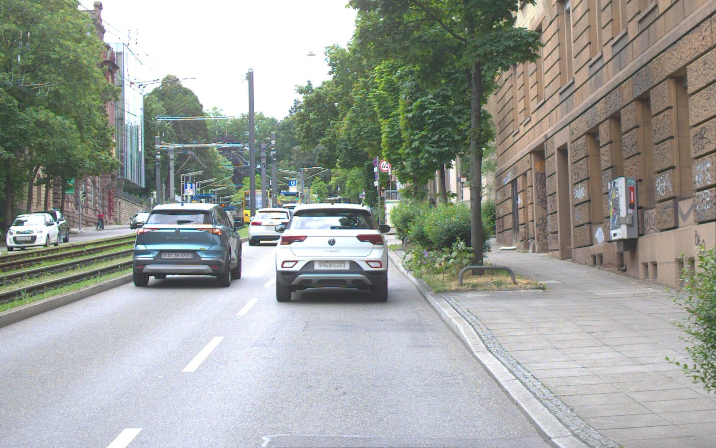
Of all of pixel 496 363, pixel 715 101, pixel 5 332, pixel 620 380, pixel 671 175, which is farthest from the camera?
pixel 671 175

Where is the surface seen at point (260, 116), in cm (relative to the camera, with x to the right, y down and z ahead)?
(-547, -586, 7322)

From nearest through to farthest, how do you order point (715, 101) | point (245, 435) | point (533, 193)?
point (245, 435), point (715, 101), point (533, 193)

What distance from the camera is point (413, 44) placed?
21555mm

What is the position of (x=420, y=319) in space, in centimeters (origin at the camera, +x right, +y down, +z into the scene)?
(87, 134, 1727)

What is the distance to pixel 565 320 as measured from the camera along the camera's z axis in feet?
49.8

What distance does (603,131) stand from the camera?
2514 centimetres

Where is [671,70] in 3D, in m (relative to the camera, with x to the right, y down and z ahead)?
(4.83, -2.27, 19.57)

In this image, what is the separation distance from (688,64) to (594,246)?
8.39 meters

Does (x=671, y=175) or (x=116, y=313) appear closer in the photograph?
(x=116, y=313)

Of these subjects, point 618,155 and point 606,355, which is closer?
point 606,355

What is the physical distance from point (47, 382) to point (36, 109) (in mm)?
58623

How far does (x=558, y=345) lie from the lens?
43.2 feet

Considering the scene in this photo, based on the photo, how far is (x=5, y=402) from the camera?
391 inches

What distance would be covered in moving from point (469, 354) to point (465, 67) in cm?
1044

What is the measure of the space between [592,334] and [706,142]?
16.7ft

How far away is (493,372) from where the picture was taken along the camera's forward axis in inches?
463

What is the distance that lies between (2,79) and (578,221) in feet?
130

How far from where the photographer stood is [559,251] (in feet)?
108

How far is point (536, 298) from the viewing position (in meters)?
18.6

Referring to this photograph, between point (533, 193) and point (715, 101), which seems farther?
point (533, 193)

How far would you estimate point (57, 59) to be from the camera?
6773 centimetres

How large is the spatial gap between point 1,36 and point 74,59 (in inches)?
171
